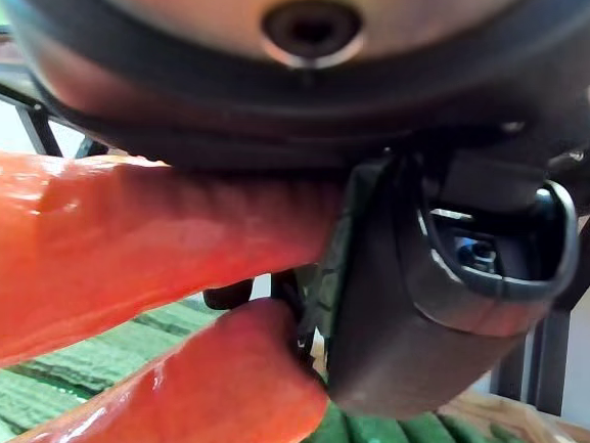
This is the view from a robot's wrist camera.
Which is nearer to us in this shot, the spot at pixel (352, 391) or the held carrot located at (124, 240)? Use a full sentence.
Looking at the spot at pixel (352, 391) and the held carrot located at (124, 240), what sits nearer the lens is the held carrot located at (124, 240).
